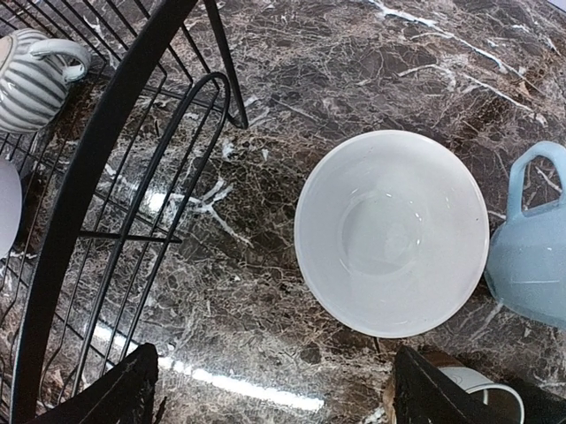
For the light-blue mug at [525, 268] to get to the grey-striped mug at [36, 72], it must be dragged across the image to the left.
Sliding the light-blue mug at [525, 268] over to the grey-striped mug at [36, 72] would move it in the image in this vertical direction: up.
